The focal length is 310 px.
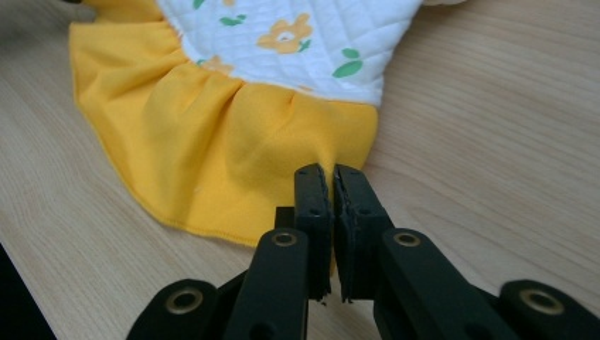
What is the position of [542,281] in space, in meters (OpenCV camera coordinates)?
(0.086, 0.039, 0.108)

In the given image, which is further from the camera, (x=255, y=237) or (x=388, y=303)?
(x=255, y=237)

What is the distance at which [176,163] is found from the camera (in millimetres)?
131

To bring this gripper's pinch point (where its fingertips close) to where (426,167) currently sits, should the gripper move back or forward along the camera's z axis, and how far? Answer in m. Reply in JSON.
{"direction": "forward", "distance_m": 0.022}

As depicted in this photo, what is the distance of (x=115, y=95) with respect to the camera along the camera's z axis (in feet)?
0.578

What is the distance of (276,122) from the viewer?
0.385 ft

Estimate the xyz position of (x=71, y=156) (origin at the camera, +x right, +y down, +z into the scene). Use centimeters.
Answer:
(-12.9, -0.7, 17.3)

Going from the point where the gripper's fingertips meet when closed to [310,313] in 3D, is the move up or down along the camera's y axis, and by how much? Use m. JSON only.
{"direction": "down", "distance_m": 0.047}

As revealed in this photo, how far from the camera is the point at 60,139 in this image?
0.593ft

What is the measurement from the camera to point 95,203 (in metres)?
0.155

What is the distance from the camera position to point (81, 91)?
0.607 feet

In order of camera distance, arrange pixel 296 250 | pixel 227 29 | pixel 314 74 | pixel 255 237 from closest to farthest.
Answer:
pixel 296 250
pixel 255 237
pixel 314 74
pixel 227 29

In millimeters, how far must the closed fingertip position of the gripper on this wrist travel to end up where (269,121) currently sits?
32

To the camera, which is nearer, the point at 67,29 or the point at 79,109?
the point at 79,109

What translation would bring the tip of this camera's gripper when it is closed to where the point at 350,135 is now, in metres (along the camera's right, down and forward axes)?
(0.010, -0.020, 0.004)

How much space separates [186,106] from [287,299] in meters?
0.126

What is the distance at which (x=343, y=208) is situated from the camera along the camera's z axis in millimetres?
82

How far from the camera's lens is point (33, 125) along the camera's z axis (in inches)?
7.50

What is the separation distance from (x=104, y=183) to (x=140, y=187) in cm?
3.1

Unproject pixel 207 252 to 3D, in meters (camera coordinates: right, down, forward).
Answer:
(-0.039, 0.035, 0.129)

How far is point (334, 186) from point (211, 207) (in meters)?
0.058

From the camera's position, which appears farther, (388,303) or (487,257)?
(487,257)

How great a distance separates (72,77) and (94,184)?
9.5 cm

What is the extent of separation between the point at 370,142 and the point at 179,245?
0.094m

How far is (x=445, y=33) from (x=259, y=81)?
0.354ft

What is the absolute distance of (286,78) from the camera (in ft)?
0.462

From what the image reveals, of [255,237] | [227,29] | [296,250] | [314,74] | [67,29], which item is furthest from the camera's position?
[67,29]
